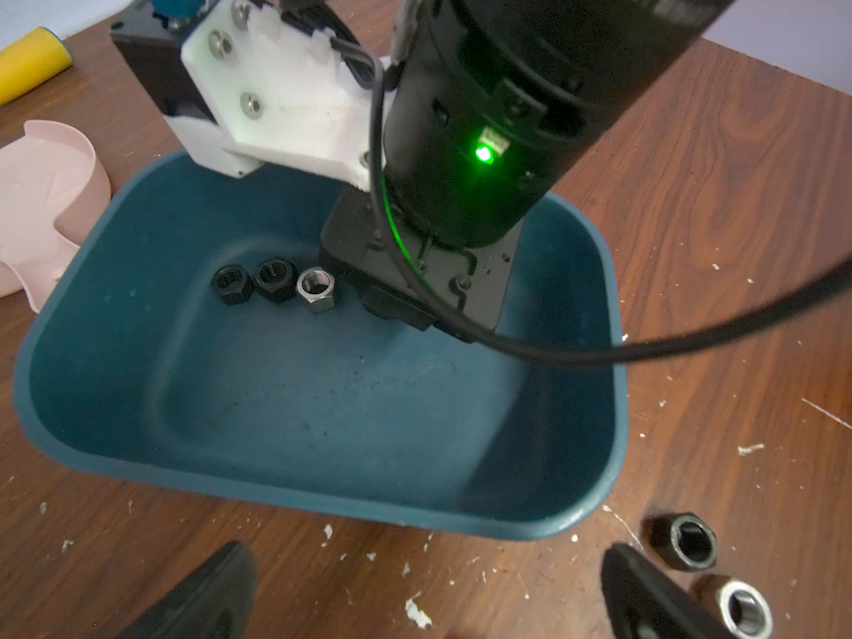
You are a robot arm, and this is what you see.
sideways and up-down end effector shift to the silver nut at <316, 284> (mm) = 69 to the left, then 14 up
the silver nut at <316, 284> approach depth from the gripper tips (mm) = 164
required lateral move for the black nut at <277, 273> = left
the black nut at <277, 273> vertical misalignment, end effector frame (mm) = 21 up
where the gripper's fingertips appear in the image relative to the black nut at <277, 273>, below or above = below
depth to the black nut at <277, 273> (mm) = 233
